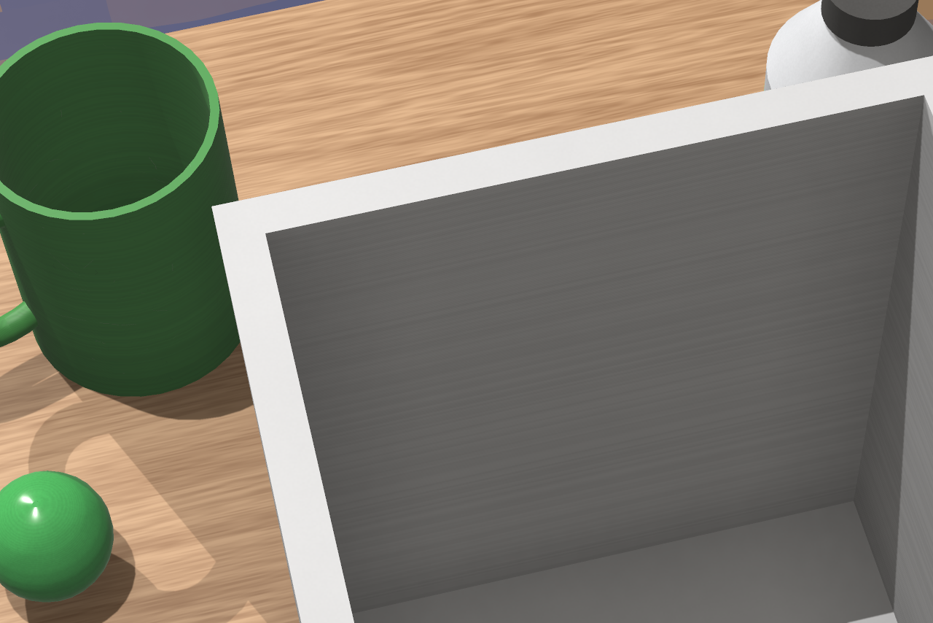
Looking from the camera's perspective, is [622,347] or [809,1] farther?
[809,1]

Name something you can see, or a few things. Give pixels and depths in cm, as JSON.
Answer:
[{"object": "ball", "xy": [52, 536], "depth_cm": 81.3}]

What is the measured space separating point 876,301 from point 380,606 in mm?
198

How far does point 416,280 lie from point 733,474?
17.4cm

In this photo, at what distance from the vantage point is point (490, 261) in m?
0.69

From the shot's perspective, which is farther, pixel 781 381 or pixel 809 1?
pixel 809 1

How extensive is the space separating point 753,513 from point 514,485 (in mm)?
96

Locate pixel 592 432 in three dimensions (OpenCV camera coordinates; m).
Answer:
(0.038, 0.037, 0.774)

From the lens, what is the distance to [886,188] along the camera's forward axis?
27.61 inches

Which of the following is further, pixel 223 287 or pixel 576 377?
pixel 223 287

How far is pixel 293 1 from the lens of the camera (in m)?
2.19

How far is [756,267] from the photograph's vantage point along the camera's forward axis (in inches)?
28.30

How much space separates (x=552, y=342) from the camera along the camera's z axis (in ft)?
2.38

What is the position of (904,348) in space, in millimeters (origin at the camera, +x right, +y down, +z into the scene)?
(128, 11, 743)

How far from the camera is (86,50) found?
2.790 feet

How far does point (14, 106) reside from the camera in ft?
2.78

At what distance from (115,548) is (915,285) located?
11.53 inches

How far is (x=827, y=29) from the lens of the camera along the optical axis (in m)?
0.81
